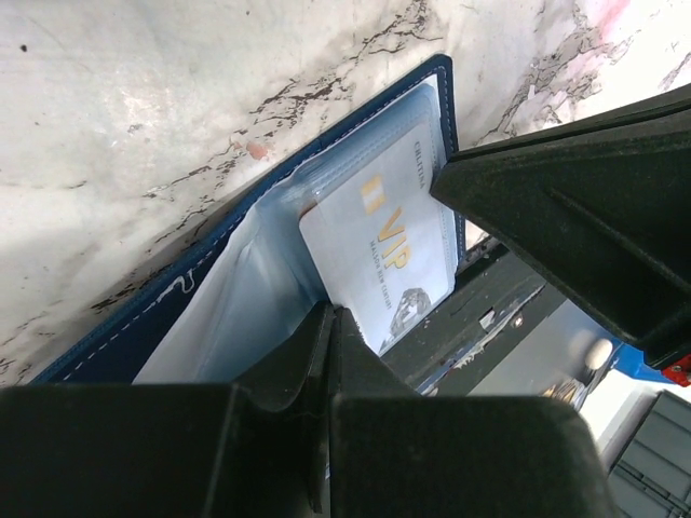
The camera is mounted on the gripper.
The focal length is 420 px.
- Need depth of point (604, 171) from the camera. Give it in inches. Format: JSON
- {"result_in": 4.5}
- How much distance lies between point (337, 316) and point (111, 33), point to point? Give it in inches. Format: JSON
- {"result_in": 3.5}
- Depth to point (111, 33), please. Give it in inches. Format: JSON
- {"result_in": 3.1}
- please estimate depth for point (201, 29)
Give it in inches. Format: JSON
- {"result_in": 3.5}
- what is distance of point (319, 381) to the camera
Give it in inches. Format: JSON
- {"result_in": 3.3}
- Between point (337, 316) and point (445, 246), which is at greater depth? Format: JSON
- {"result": "point (445, 246)"}
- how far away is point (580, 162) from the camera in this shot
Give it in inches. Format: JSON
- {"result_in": 4.6}
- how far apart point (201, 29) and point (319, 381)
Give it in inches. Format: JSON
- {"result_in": 3.0}
